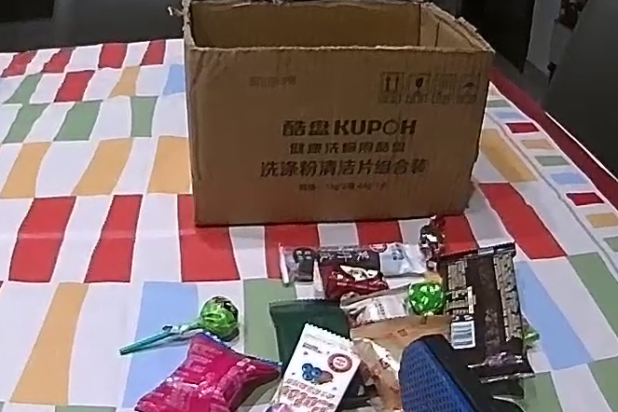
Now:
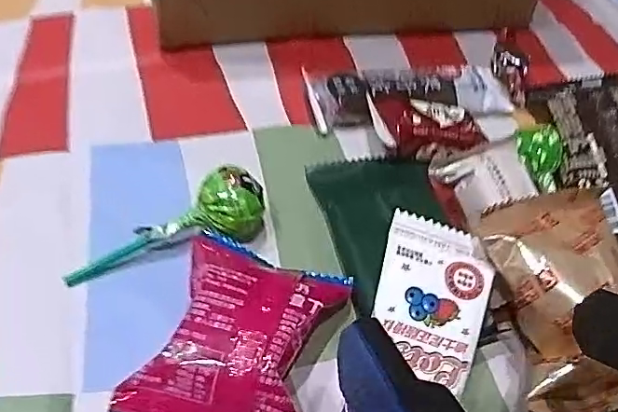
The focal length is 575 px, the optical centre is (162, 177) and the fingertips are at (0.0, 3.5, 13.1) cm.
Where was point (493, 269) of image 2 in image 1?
[360, 358]
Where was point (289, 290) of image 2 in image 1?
[238, 359]
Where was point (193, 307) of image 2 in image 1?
[185, 362]
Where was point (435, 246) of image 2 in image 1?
[327, 344]
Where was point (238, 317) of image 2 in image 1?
[207, 368]
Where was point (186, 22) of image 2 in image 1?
[212, 210]
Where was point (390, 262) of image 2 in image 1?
[298, 350]
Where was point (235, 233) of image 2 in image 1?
[219, 334]
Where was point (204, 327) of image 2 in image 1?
[188, 371]
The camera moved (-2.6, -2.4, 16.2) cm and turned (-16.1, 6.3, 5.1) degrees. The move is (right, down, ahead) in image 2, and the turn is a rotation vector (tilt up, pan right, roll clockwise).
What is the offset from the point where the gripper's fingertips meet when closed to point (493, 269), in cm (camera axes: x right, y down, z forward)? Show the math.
Same point in image 1: (360, 358)
Lens distortion: too large to triangulate
Depth: about 16.2 cm
Right of the camera: about 10.7 cm
Down from the camera: about 3.0 cm
Offset = (right, down, depth) - fingertips = (10.7, 3.0, 16.2) - (0.0, 3.5, 13.1) = (10.7, -0.5, 3.1) cm
Would the fingertips close on that exact spot? no
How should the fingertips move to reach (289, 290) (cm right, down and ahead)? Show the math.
Same point in image 1: (238, 359)
Lens distortion: small
Corrected for the turn = (238, 359) rotated by (16.1, -6.3, -5.1) degrees = (180, 187)
Disparity in x = 180 - 289 = -109 px
Pixels from centre = 180 - 162 = 18 px
Depth = (focal length * move right - pixels from centre * move ahead) / disparity = (575 * (-2.6) - 18 * 16.2) / (-109) = (-1495 - 291.6) / (-109) = -1786.6 / (-109) = 16.4 cm
Right of the camera = (x - centre x) * depth / focal length = (289 - 162) * 16.4 / 575 = 3.6 cm
Down from the camera = (y - centre y) * depth / focal length = (290 - 177) * 16.4 / 575 = 3.2 cm
Offset = (right, down, depth) - fingertips = (3.6, 3.2, 16.4) - (0.0, 3.5, 13.1) = (3.6, -0.3, 3.3) cm
Would the fingertips close on that exact spot? no
